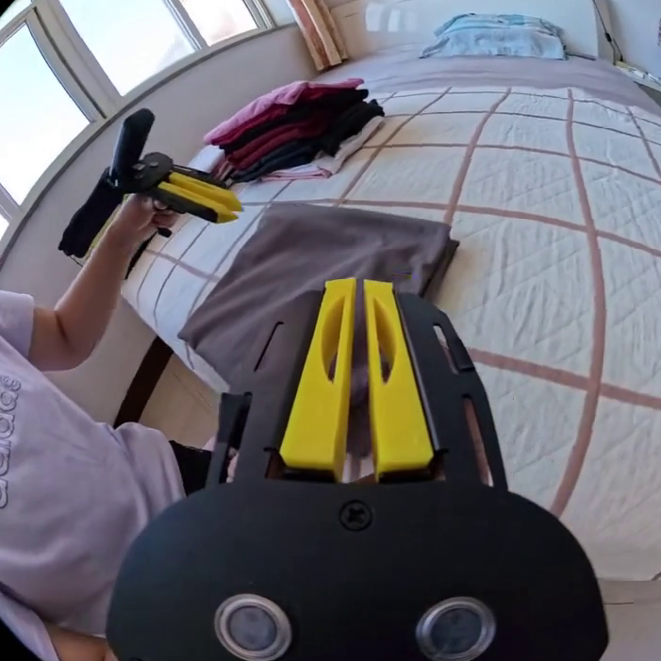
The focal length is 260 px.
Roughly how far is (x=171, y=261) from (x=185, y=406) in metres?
0.870

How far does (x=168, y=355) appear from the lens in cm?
138.8

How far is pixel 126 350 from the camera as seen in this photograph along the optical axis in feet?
3.971

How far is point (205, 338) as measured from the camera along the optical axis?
0.318 metres

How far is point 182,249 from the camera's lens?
56.7 cm

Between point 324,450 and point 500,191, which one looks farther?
point 500,191

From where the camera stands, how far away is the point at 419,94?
547mm

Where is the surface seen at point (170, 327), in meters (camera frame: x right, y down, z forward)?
(-0.316, -0.003, 0.471)

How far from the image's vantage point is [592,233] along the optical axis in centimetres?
18.6

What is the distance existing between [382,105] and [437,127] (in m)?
0.298

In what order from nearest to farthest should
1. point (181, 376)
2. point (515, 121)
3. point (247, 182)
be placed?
point (515, 121), point (247, 182), point (181, 376)

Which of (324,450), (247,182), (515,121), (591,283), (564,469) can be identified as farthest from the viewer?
(247,182)

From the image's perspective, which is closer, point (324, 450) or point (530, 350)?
point (324, 450)

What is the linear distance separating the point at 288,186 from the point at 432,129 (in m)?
0.319

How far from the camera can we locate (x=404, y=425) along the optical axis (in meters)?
0.066

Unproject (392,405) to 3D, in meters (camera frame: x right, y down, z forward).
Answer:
(0.017, 0.021, 0.071)

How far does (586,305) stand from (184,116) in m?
1.655

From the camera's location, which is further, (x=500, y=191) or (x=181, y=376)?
(x=181, y=376)

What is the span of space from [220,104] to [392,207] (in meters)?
1.459

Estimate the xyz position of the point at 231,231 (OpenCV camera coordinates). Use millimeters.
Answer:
(-202, -195, 491)

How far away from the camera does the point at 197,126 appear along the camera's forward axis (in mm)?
1031

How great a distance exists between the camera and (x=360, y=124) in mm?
443

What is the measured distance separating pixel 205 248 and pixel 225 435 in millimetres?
535
